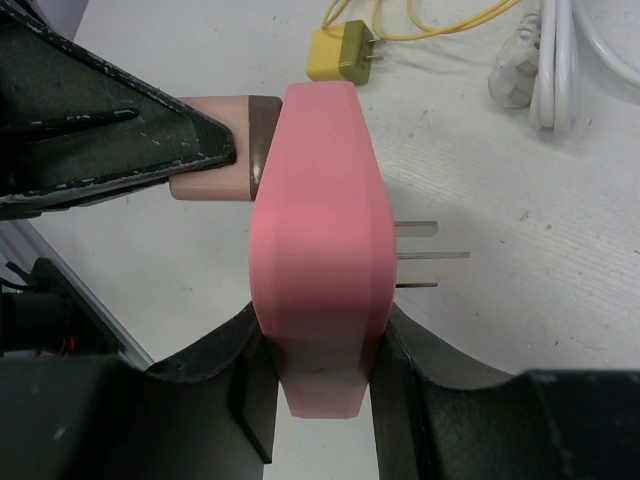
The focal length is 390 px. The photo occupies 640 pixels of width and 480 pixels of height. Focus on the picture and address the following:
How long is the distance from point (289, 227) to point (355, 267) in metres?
0.016

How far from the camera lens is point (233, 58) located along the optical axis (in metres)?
0.387

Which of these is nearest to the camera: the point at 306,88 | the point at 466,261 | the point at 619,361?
the point at 306,88

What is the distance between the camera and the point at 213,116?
15.2 centimetres

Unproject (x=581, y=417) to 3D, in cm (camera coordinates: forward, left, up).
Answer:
(3.1, -2.0, -1.4)

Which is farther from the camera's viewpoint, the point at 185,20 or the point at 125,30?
the point at 125,30

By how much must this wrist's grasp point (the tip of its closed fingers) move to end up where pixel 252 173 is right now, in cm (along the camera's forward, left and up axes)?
(0.3, 2.8, 4.6)

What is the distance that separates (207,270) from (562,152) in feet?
0.976

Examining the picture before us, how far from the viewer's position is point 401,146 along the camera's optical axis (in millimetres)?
288

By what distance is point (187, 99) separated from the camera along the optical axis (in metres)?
0.153

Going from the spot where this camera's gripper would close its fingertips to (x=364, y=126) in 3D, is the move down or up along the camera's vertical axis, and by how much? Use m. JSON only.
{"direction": "up", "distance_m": 0.056}

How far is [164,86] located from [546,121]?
0.390 m

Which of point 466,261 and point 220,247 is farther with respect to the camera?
point 220,247

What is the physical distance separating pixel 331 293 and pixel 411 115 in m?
0.239

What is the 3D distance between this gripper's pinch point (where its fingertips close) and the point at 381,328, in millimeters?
57

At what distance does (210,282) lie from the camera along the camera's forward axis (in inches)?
14.34

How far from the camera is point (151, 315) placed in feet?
1.307

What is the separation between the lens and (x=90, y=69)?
0.133m

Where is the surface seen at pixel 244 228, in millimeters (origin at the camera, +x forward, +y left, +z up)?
(352, 75, 16)

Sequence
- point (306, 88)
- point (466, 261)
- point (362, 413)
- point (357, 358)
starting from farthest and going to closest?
point (362, 413) > point (466, 261) > point (306, 88) > point (357, 358)

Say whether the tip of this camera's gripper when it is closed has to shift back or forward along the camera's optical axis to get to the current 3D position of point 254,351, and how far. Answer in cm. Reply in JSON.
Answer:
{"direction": "back", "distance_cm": 6.2}

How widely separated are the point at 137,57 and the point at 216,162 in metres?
0.421

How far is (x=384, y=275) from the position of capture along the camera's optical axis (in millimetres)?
81

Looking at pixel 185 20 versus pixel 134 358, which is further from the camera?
pixel 185 20

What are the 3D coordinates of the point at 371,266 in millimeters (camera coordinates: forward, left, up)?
(80, -9, -4)

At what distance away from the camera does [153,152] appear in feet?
0.462

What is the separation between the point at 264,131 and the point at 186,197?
40 millimetres
